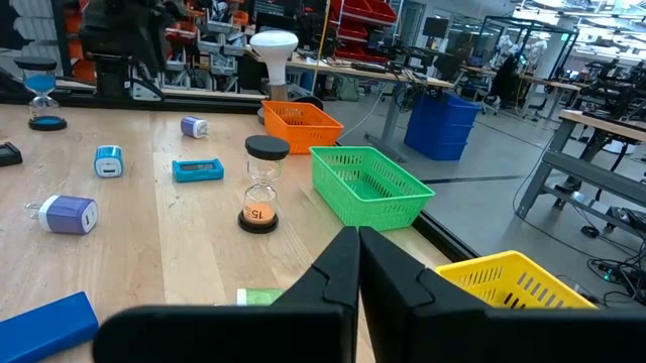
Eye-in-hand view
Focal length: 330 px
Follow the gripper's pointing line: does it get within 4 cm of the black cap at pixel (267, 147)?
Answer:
No
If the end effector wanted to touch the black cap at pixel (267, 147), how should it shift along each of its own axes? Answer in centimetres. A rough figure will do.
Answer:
Left by 7 cm / down by 3 cm / forward by 23 cm
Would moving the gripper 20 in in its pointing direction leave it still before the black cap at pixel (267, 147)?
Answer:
No
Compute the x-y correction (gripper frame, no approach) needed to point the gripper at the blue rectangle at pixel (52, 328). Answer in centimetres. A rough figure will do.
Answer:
Left by 19 cm / down by 11 cm
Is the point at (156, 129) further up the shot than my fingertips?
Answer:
Yes
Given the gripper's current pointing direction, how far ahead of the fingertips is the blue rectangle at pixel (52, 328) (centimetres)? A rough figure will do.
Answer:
7 cm
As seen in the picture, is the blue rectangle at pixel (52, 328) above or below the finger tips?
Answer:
Below
